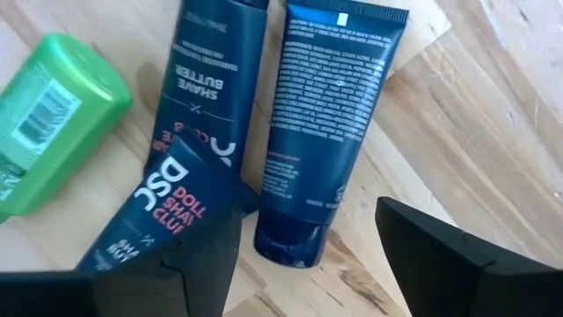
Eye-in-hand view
the green bottle located at column 65, row 97 offset above or below gripper aim (wrist camera): up: 1.6 inches
end effector centering move for the navy tube located at column 190, row 189: left: 2.0 inches, then up: 0.1 inches
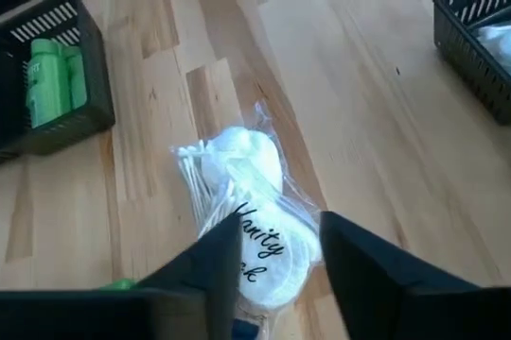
the green Pert bottle located at column 49, row 104 offset above or below gripper aim (wrist camera): up: 0.6 inches
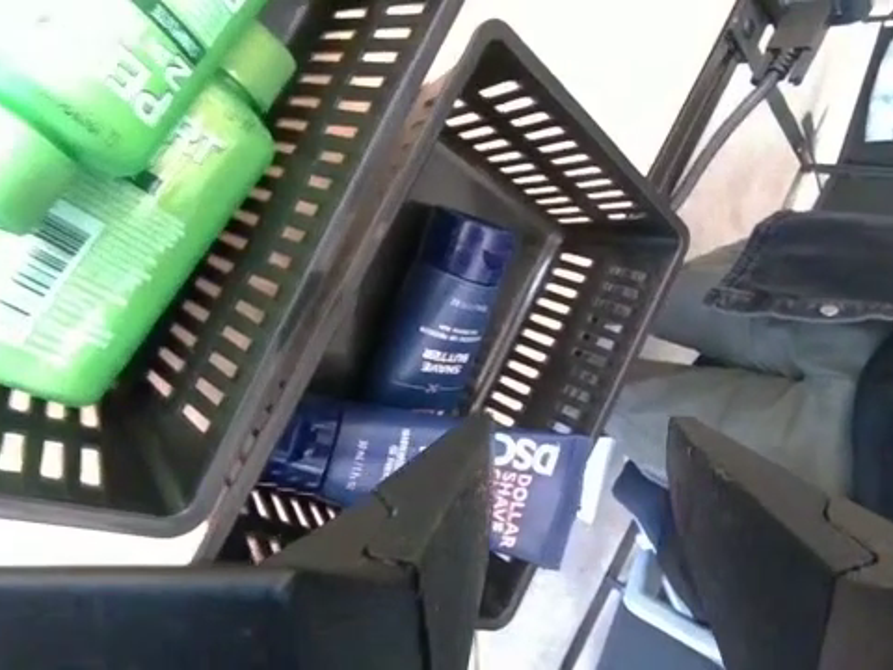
the green tube located at column 45, row 300 offset above or below gripper aim (wrist camera): up: 0.7 inches
